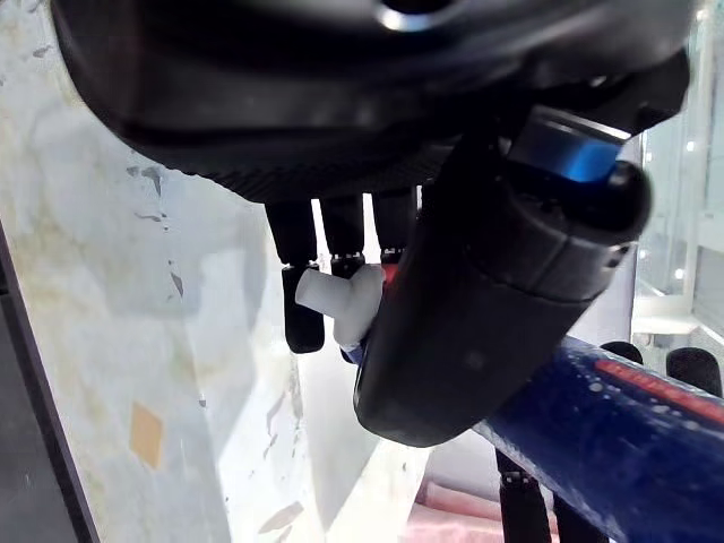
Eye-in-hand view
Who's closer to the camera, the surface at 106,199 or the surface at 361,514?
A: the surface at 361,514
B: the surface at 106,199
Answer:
B: the surface at 106,199
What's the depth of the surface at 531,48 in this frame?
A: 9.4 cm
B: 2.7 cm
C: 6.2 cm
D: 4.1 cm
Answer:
D: 4.1 cm
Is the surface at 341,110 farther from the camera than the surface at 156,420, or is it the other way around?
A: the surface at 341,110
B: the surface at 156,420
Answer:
B: the surface at 156,420
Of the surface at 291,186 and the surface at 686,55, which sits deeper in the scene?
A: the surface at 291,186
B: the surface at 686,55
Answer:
A: the surface at 291,186
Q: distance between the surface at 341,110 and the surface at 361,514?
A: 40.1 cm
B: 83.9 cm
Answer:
A: 40.1 cm
